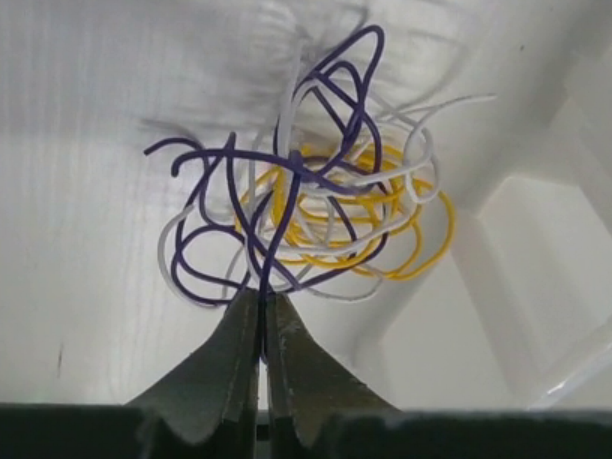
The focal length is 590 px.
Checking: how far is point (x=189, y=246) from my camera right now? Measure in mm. About 223 millimeters
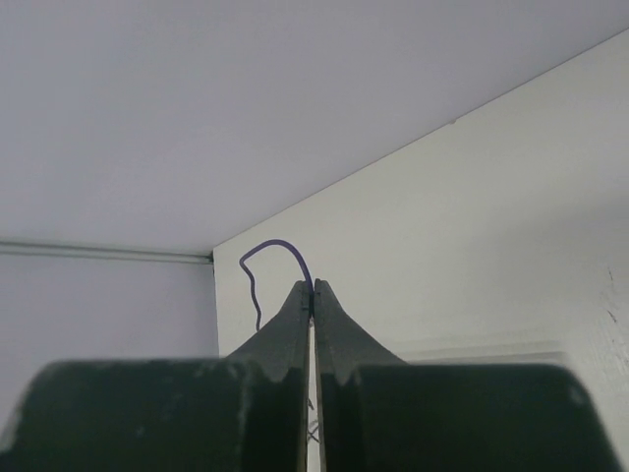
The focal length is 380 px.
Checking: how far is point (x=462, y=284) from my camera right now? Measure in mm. About 505 millimeters
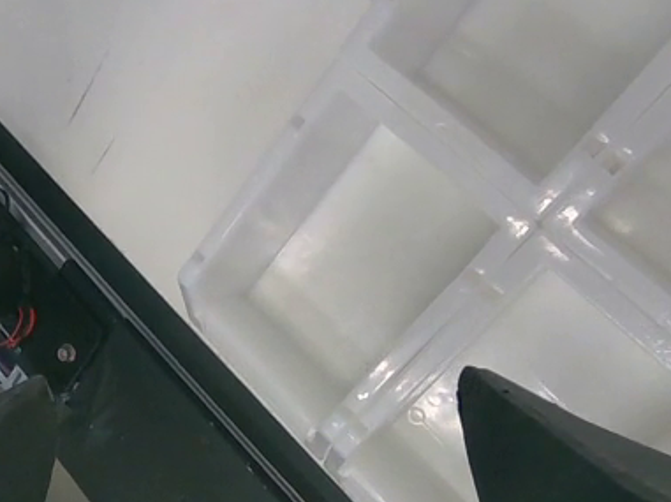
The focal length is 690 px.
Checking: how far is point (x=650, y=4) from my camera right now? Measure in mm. About 345 millimeters
